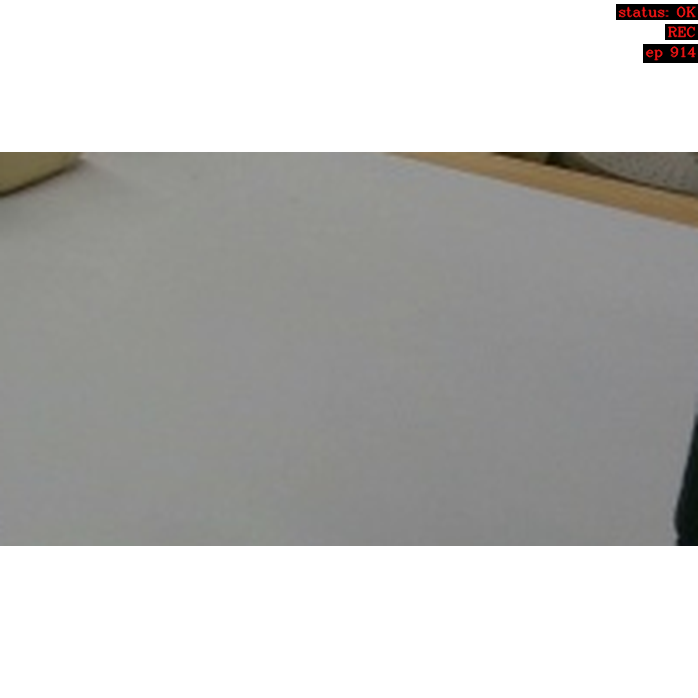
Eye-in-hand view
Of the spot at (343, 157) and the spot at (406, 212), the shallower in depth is the spot at (406, 212).
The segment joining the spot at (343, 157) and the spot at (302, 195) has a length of 67 millimeters.
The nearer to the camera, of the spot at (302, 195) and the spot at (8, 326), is the spot at (8, 326).
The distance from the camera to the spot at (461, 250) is 360 millimeters.
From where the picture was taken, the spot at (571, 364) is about 287 millimeters away.
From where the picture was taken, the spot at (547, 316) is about 314 millimeters away.
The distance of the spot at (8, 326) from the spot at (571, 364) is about 217 millimeters.
